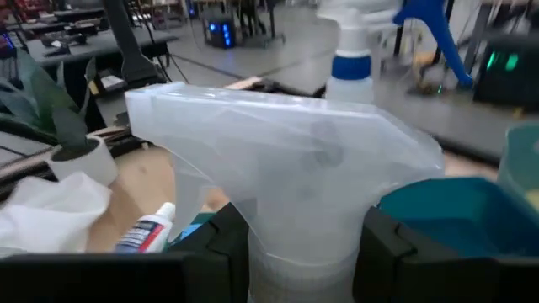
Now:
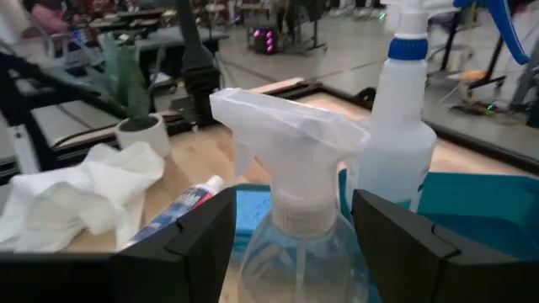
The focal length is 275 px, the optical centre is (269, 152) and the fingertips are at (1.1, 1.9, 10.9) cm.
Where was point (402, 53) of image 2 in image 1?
[346, 72]
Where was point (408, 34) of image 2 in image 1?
[349, 51]
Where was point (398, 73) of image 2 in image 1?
[344, 91]
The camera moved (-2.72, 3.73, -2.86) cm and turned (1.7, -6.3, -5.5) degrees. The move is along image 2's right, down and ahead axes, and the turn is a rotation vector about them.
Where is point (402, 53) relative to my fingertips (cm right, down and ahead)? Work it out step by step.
Match in image 1: (346, 72)
Lens distortion: small
Corrected for the turn = (346, 72) rotated by (-1.7, 6.3, 5.5) degrees = (386, 87)
Disparity in y = 87 − 53 = 34 px
Pixels from centre = 87 − 152 = -65 px
Depth = (focal length × move down − pixels from centre × move ahead) / disparity = (275 × 3.73 − (-65) × (-2.86)) / 34 = (1025.75 − 185.9) / 34 = 839.85 / 34 = 24.7 cm
Right of the camera ≈ 12.1 cm
Down from the camera ≈ -9.1 cm
From the fingertips = (right, down, depth) − fingertips = (12.1, -9.1, 24.7) − (1.1, 1.9, 10.9) = (11.0, -11.0, 13.8) cm
Between the fingers? no
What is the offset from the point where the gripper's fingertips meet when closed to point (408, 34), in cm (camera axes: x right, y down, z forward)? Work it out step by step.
Match in image 1: (349, 51)
Lens distortion: small
Corrected for the turn = (349, 51) rotated by (-1.7, 6.3, 5.5) degrees = (391, 66)
Disparity in y = 66 − 34 = 32 px
Pixels from centre = 66 − 152 = -86 px
Depth = (focal length × move down − pixels from centre × move ahead) / disparity = (275 × 3.73 − (-86) × (-2.86)) / 32 = (1025.75 − 245.96) / 32 = 779.79 / 32 = 24.4 cm
Right of the camera ≈ 12.3 cm
Down from the camera ≈ -10.7 cm
From the fingertips = (right, down, depth) − fingertips = (12.3, -10.7, 24.4) − (1.1, 1.9, 10.9) = (11.2, -12.6, 13.5) cm
Between the fingers? no
